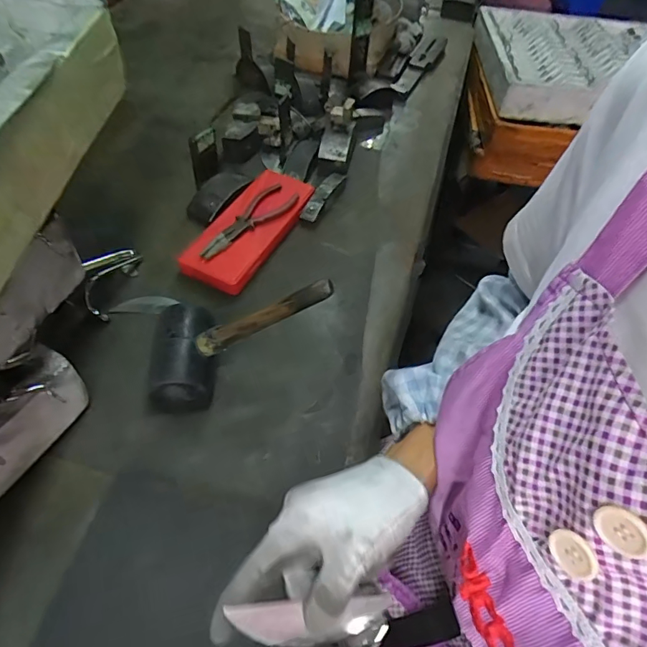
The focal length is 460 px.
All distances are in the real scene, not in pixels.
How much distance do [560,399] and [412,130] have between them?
92.0cm

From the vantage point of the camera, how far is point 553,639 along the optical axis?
19.8 centimetres

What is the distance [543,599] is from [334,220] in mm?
641

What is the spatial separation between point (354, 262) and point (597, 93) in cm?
99.1

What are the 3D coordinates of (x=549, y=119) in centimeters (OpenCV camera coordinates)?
(60.8, -54.9, 123.3)

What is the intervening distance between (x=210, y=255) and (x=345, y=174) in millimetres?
316

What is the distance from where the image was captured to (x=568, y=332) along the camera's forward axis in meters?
0.220

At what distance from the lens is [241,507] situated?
47.1 cm

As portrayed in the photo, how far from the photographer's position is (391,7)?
1302 millimetres

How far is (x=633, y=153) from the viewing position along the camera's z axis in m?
0.214

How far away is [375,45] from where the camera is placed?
1.076m

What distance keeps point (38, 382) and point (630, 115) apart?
49.9cm

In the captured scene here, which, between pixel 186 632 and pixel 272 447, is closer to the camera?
pixel 186 632

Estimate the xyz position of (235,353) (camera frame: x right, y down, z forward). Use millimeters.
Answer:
(-112, 39, 588)

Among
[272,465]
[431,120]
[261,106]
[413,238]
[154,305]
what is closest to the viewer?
[272,465]

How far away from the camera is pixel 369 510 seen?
26.9 centimetres

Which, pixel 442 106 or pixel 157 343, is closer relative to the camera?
pixel 157 343

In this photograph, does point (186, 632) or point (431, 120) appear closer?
point (186, 632)

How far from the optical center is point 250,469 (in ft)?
1.628

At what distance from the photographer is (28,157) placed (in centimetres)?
32.4

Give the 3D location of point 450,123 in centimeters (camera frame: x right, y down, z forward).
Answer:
(28.9, -45.4, 104.2)

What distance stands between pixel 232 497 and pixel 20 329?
258 mm

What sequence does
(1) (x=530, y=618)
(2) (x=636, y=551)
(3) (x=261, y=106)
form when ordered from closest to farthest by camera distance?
(2) (x=636, y=551) < (1) (x=530, y=618) < (3) (x=261, y=106)
